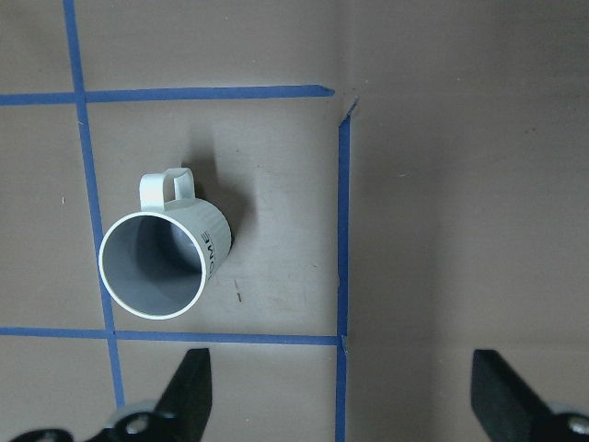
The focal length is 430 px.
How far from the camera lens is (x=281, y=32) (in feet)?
1.187

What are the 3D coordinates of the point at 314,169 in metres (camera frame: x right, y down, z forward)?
(0.014, -0.046, 0.387)

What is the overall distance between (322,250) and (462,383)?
19.5 centimetres

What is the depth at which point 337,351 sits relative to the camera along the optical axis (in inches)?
16.80

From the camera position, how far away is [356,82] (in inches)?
14.42

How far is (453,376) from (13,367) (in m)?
0.467

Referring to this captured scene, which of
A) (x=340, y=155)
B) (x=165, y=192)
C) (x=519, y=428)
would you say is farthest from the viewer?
(x=340, y=155)

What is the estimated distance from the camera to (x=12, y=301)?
0.443 metres

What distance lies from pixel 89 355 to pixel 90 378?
0.091 ft

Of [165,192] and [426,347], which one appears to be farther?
[426,347]

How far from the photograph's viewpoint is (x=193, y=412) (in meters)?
0.125

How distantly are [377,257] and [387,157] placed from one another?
0.093m

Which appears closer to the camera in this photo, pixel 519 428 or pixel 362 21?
pixel 519 428

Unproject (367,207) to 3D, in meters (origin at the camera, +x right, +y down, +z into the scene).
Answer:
(0.063, -0.011, 0.391)

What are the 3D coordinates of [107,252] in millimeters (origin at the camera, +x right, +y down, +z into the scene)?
(-147, 25, 326)

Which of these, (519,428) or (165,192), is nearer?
(519,428)

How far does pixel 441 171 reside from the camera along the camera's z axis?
378 millimetres

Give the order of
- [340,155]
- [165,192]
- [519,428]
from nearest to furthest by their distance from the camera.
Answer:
1. [519,428]
2. [165,192]
3. [340,155]

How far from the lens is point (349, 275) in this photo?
40.8 cm

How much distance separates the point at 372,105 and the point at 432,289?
18.0cm

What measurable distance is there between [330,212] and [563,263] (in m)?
0.218

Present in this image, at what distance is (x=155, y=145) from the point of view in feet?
1.291

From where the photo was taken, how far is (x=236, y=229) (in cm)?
40.7
